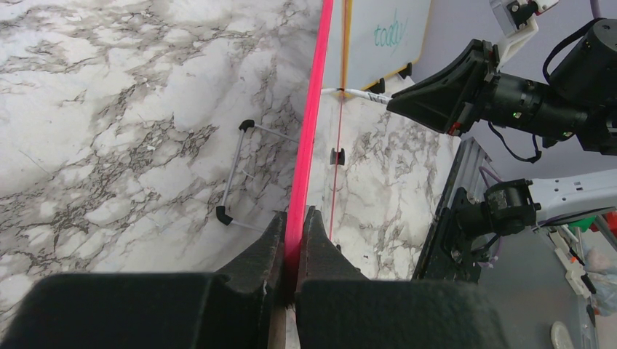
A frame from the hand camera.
Input: How much more remote from the camera is point (281, 101) than point (194, 132)? Measure in inches.
Output: 4.3 in
Input: Estimate depth: point (594, 190). Measure in inches.
Output: 19.5 in
Input: How far from point (143, 267) is point (281, 101)? Measure in inches.
Output: 12.2 in
Input: what is distance of point (58, 153) to the camera
Measure in inches.
Output: 11.8 in
Input: How far does the camera sit from point (143, 267)? Measure in inches.
Output: 12.0 in
